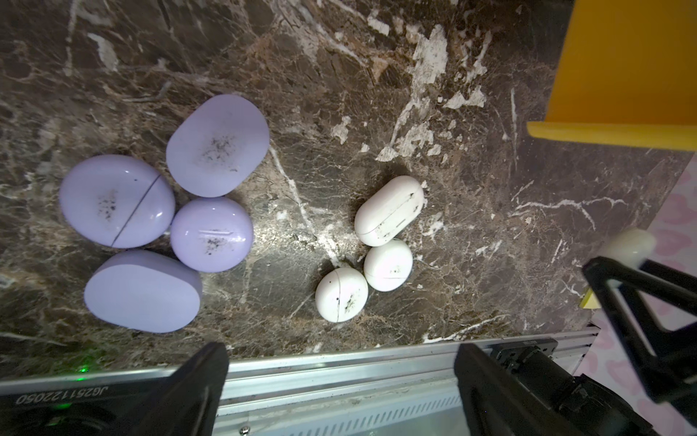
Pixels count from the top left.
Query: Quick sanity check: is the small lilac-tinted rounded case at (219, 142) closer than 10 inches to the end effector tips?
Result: Yep.
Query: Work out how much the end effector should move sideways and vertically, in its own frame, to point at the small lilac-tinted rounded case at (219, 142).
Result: Left 2.6 inches, up 2.4 inches.
